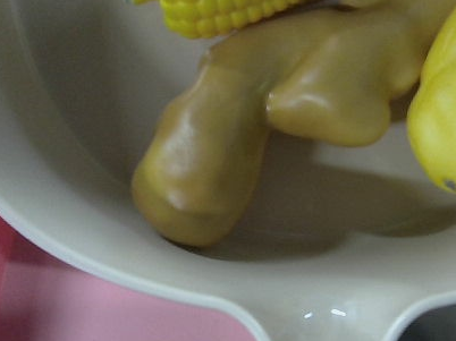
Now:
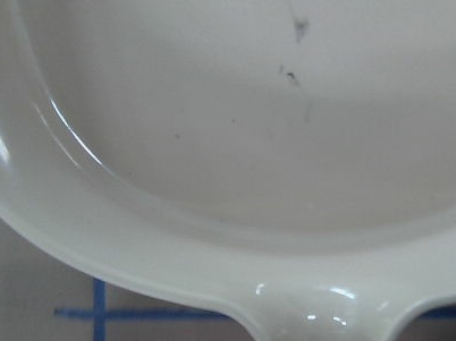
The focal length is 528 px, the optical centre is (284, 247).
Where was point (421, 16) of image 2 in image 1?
out of view
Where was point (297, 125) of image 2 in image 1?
out of view
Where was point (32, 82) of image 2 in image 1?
out of view
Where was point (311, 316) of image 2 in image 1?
moved
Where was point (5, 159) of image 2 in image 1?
out of view
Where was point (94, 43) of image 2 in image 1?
out of view
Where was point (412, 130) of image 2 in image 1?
out of view
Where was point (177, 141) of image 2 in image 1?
out of view
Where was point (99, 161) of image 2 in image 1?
out of view
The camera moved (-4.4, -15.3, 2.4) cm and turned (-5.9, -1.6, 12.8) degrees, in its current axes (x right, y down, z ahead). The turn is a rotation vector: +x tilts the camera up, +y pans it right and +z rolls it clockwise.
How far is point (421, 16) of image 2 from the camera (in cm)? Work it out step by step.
In image 1: out of view, so can't triangulate
Estimated depth: about 17.5 cm
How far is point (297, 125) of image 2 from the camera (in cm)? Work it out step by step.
In image 1: out of view, so can't triangulate
Estimated depth: about 17.7 cm
